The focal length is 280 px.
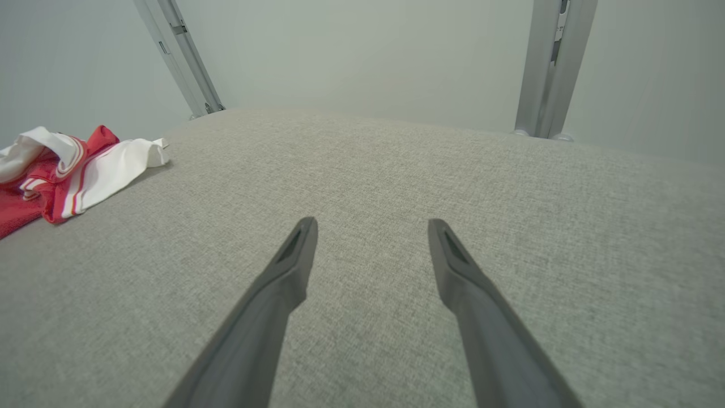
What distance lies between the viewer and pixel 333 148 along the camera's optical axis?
26.2 cm

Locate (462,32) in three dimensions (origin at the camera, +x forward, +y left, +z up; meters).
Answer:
(0.462, -0.169, 0.286)

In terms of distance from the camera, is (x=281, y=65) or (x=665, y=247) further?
(x=281, y=65)

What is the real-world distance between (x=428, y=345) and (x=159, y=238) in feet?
0.638

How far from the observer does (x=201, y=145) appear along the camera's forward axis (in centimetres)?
32.8

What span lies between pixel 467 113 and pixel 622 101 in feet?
0.760

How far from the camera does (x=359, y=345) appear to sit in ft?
0.374

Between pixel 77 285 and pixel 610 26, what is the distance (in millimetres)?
630

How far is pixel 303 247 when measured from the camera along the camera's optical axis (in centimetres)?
8.9

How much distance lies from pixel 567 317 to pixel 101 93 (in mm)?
1037

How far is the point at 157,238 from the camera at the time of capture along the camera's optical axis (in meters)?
0.197

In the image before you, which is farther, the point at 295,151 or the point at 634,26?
the point at 634,26

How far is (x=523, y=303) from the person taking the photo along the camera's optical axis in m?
0.116

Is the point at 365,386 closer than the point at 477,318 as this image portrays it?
No

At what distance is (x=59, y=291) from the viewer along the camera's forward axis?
6.95 inches

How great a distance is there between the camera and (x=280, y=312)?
0.073 metres

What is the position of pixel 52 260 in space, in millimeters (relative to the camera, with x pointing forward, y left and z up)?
(206, 242, -46)

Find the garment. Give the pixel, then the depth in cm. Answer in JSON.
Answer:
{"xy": [68, 170], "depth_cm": 26.1}
